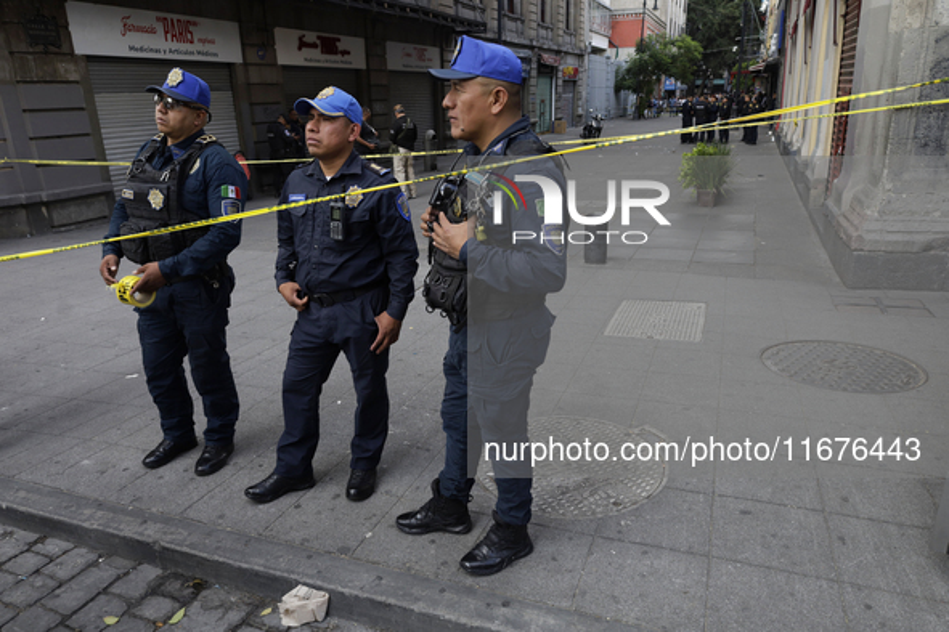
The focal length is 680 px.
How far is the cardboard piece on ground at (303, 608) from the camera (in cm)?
276.8
